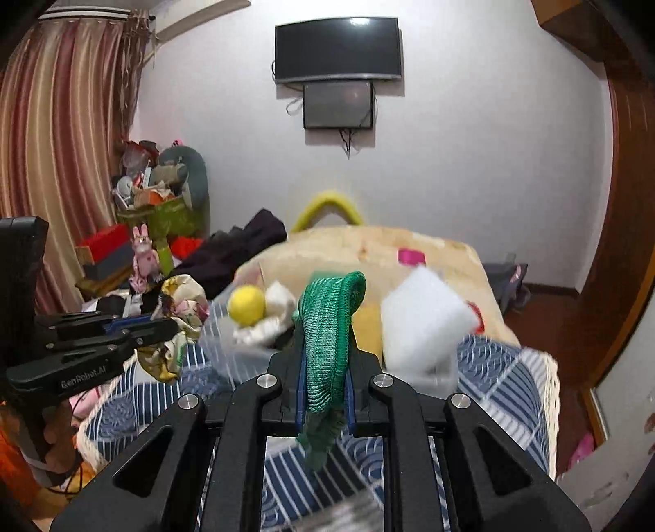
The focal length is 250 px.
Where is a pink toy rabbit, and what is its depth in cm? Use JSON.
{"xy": [146, 259], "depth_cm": 92.3}
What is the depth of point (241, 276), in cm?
32.0
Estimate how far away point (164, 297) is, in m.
0.179
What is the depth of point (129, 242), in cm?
97.5
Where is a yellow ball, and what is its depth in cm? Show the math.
Location: (246, 305)
Endpoints: (246, 285), (246, 326)
Apparent span = 326 - 285 = 41 px
Actual span ≈ 4.8 cm
Depth = focal length * actual span / apparent span = 250 * 4.8 / 41 = 29.3 cm
